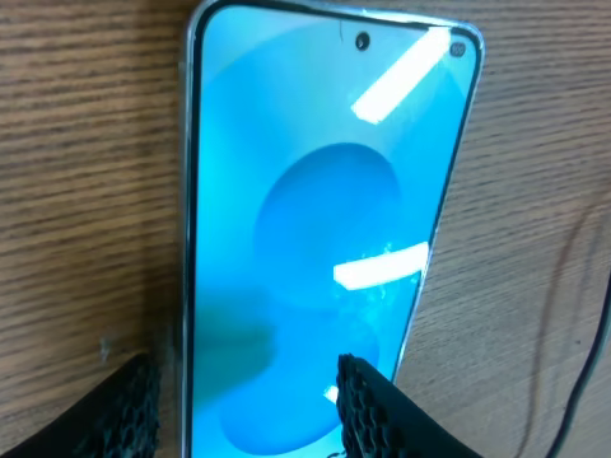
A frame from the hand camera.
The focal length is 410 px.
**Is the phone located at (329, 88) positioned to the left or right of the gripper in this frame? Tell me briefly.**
Easy: right.

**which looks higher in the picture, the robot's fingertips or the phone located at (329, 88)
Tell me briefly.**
The phone located at (329, 88) is higher in the picture.

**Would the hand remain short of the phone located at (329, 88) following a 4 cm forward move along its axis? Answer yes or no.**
no

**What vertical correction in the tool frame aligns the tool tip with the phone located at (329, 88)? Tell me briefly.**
6.1 cm up.

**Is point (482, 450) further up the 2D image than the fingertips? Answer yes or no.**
No.

